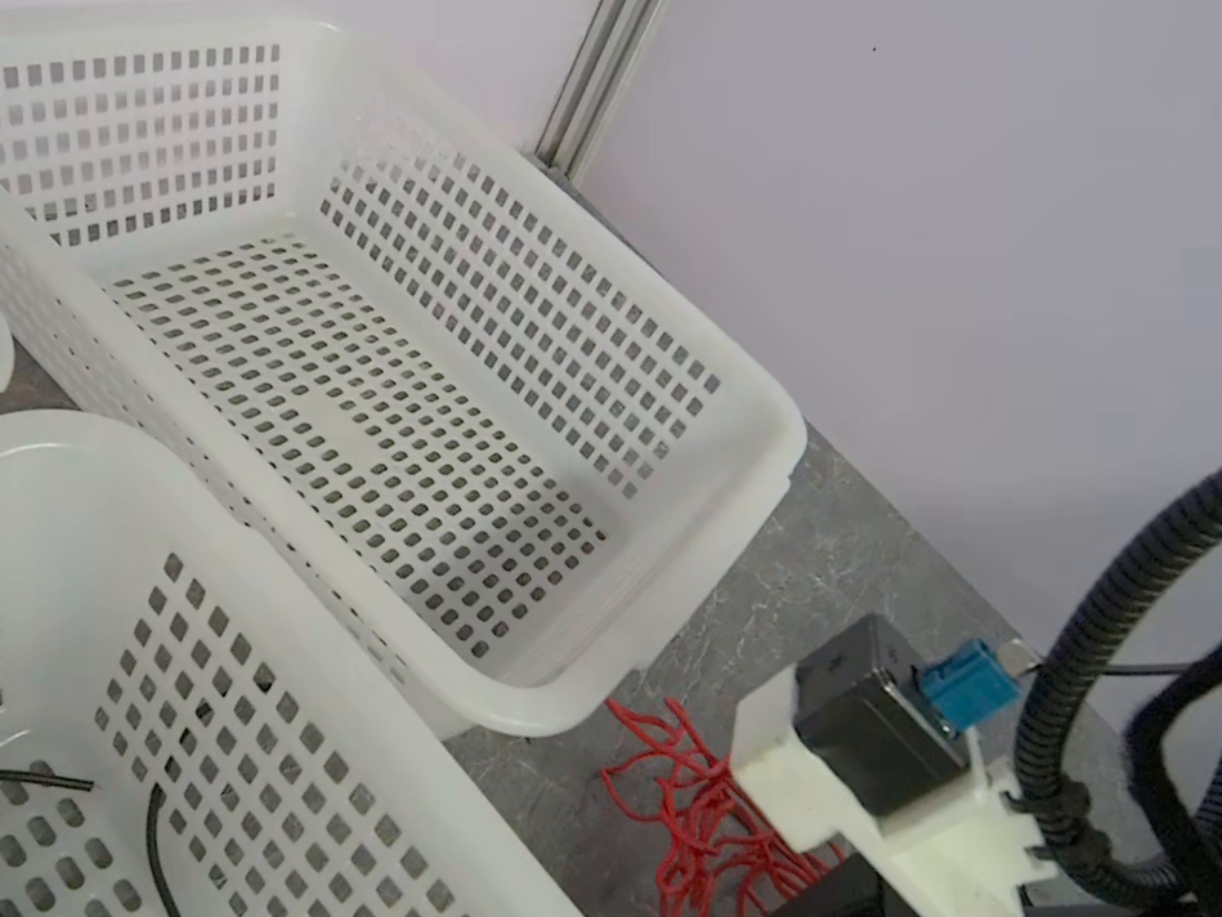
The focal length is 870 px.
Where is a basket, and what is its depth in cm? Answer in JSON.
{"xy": [285, 263], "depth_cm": 49.0}
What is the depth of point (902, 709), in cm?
19.2
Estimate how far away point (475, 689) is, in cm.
24.7
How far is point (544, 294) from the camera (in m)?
0.463
